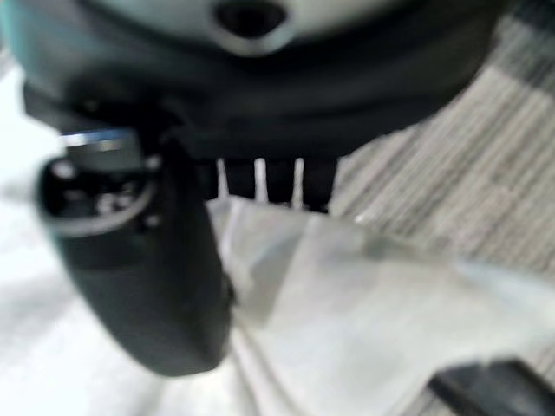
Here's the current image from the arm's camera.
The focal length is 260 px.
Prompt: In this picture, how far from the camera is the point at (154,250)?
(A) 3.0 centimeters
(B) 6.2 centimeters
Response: B

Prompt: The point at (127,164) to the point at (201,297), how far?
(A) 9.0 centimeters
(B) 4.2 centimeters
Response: B

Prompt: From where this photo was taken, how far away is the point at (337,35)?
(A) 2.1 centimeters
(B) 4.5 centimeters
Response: B

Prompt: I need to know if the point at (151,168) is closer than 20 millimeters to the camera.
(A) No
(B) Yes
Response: A

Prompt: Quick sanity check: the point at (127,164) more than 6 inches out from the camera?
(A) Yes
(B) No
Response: B

